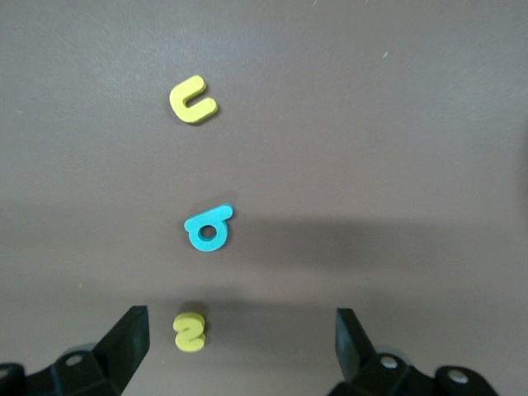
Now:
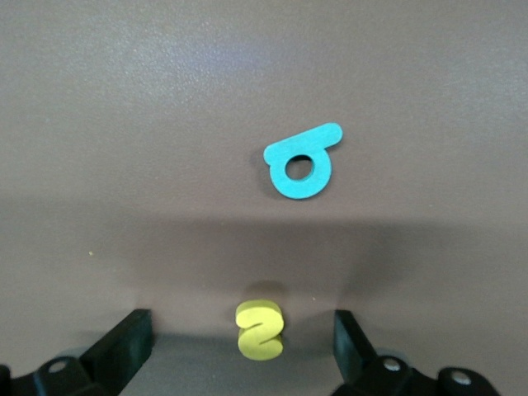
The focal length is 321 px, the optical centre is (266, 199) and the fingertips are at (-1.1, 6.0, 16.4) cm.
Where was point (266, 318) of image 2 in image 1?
[192, 324]
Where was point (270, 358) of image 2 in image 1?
[199, 349]
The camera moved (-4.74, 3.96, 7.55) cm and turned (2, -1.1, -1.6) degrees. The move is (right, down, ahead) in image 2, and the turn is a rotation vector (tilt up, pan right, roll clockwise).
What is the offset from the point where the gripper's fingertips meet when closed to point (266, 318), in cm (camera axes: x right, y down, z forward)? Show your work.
In image 1: (192, 324)
Lens distortion: small
Corrected for the turn = (192, 324) rotated by (-2, 1.1, 1.6) degrees = (194, 334)
Shift in x = 194 - 266 = -72 px
Pixels from centre = 194 - 266 = -72 px
Depth = (focal length * move right - pixels from centre * move ahead) / shift = (321 * (-4.74) - (-72) * 7.55) / (-72) = (-1521.54 - (-543.6)) / (-72) = -977.94 / (-72) = 13.6 cm
Right of the camera = (x - centre x) * depth / focal length = (266 - 266) * 13.6 / 321 = 0.0 cm
Down from the camera = (y - centre y) * depth / focal length = (318 - 199) * 13.6 / 321 = 5.0 cm
From the fingertips = (right, down, depth) - fingertips = (0.0, 5.0, 13.6) - (-1.1, 6.0, 16.4) = (1.1, -1.0, -2.8) cm
Between the fingers? maybe
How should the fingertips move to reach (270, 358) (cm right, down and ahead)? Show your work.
In image 1: (199, 349)
Lens distortion: small
Corrected for the turn = (199, 349) rotated by (-2, 1.1, 1.6) degrees = (200, 360)
Shift in x = 200 - 270 = -70 px
Pixels from centre = 200 - 266 = -66 px
Depth = (focal length * move right - pixels from centre * move ahead) / shift = (321 * (-4.74) - (-66) * 7.55) / (-70) = (-1521.54 - (-498.3)) / (-70) = -1023.24 / (-70) = 14.6 cm
Right of the camera = (x - centre x) * depth / focal length = (270 - 266) * 14.6 / 321 = 0.2 cm
Down from the camera = (y - centre y) * depth / focal length = (358 - 199) * 14.6 / 321 = 7.2 cm
From the fingertips = (right, down, depth) - fingertips = (0.2, 7.2, 14.6) - (-1.1, 6.0, 16.4) = (1.3, 1.2, -1.8) cm
Between the fingers? maybe
